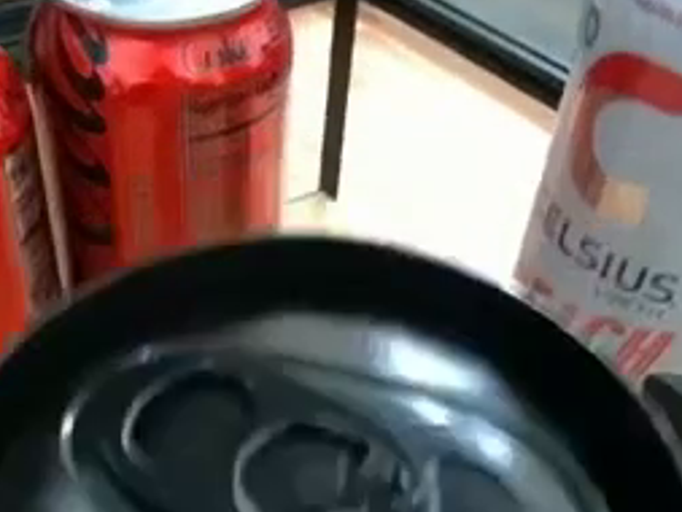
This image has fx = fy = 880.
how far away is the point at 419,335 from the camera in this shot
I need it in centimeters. about 9.0 cm
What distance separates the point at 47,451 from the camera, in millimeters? about 81 mm
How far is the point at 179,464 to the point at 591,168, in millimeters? about 116 mm
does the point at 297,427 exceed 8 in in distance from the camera nope
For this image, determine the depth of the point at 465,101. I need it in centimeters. about 50.1 cm
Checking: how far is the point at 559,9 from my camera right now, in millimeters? about 2551 mm
